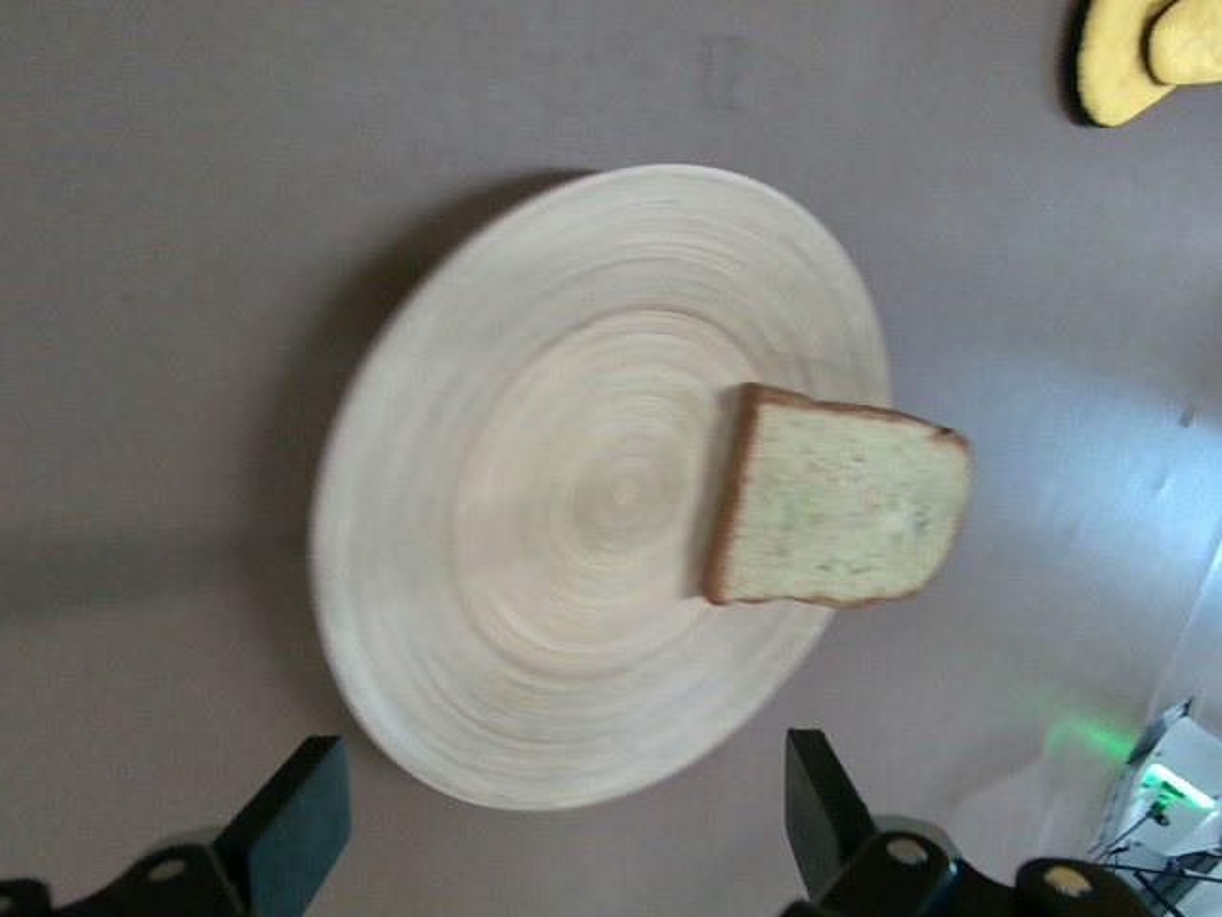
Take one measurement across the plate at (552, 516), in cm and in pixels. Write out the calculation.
Real size ≈ 28.6 cm
Opposite edges: (504, 806), (676, 166)
Size in the image = sqrt((676 - 504)^2 + (806 - 166)^2) = 663 px
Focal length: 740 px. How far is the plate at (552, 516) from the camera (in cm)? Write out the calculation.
Depth = focal length * real size / size in the image = 740 * 28.6 / 663 = 31.9 cm
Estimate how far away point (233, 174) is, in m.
0.237
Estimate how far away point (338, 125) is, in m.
0.249
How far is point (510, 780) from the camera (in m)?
0.340
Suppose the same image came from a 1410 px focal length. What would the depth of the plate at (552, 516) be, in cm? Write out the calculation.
Depth = focal length * real size / size in the image = 1410 * 28.6 / 663 = 60.8 cm
